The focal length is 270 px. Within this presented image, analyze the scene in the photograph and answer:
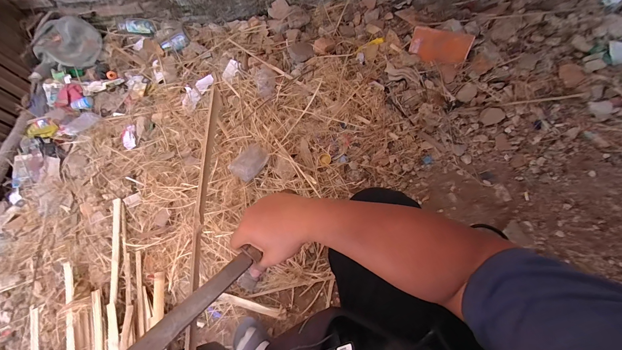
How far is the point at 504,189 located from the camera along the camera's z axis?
32.54 inches

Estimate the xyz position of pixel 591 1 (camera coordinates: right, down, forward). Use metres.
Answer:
(1.130, -0.699, 1.067)

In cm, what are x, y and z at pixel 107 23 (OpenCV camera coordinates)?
(-91.6, -68.2, 119.4)

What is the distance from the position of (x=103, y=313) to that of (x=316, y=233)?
2.629ft

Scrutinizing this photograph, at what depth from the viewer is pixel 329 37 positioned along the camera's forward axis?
3.414 feet

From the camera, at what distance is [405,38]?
102.3cm

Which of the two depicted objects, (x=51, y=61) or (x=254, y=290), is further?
(x=51, y=61)

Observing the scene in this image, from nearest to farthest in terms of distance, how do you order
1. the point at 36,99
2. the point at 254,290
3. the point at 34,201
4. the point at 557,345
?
the point at 557,345 < the point at 254,290 < the point at 34,201 < the point at 36,99

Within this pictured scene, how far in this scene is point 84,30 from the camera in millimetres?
1124

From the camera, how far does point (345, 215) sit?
1.096 ft

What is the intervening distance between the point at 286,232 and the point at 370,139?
0.627 m

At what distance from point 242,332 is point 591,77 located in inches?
58.67

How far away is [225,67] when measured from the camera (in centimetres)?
104.2

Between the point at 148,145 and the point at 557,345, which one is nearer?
the point at 557,345

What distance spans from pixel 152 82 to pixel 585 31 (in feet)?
5.592

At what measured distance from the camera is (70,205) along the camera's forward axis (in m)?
0.914

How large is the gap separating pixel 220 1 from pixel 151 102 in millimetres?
512

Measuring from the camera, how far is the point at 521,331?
236 mm

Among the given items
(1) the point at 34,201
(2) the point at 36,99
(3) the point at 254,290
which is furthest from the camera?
(2) the point at 36,99

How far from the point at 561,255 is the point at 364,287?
71.4cm

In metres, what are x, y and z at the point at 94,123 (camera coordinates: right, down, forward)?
(-0.826, -0.195, 1.011)

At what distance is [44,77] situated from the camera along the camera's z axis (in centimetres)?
110.2

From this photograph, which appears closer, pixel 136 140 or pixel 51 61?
pixel 136 140
